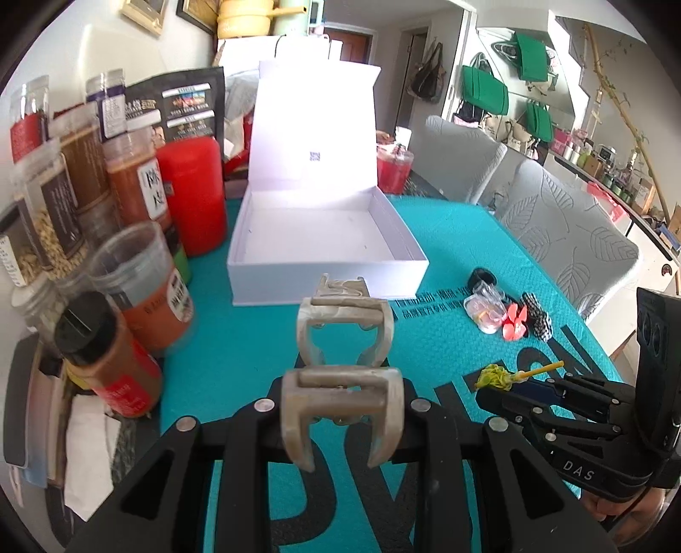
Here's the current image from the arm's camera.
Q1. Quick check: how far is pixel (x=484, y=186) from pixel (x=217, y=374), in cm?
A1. approx 92.6 centimeters

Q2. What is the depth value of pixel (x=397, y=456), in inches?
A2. Somewhere near 2.7 inches.

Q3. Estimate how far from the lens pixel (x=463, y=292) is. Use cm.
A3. It's about 34.3 centimeters away.

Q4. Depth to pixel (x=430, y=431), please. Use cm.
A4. Looks like 6.6 centimeters.

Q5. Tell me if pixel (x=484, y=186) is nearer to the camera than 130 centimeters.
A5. Yes

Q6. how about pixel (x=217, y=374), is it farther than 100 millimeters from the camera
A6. Yes

